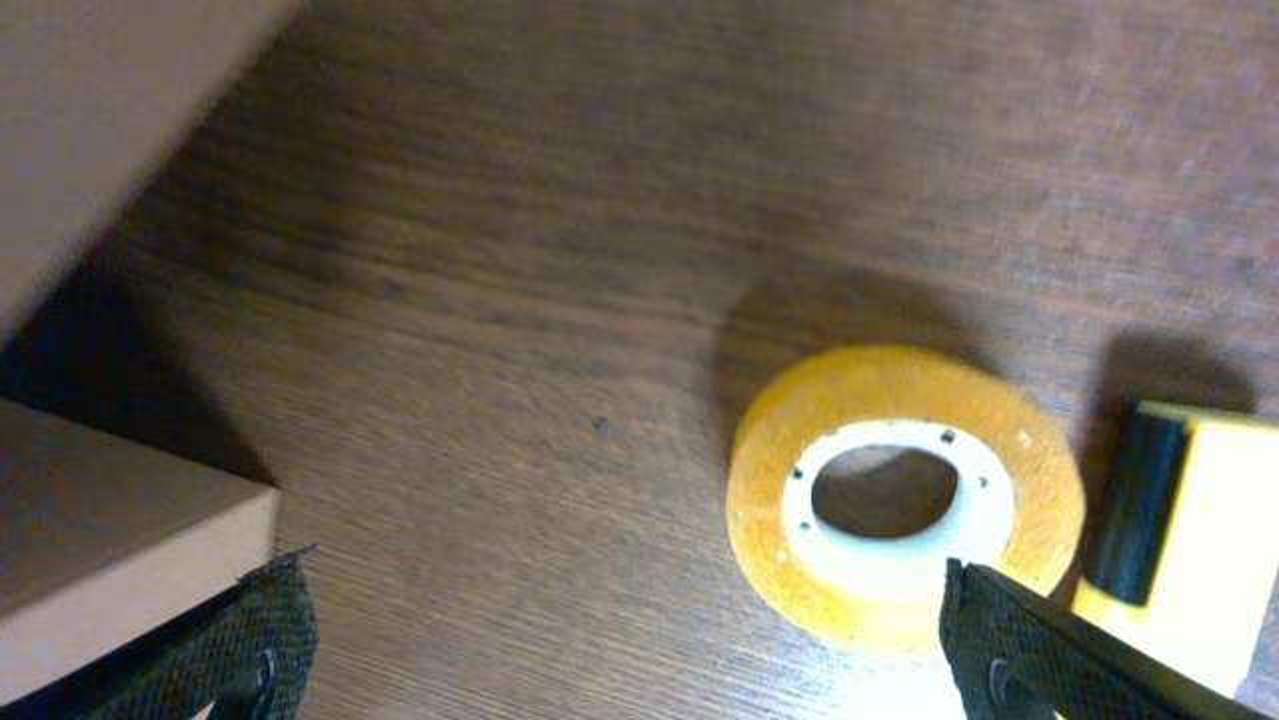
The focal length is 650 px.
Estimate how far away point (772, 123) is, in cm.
12.1
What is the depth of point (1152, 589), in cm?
10.8
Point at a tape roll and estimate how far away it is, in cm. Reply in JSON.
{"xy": [868, 397], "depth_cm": 11.2}
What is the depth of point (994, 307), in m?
0.119
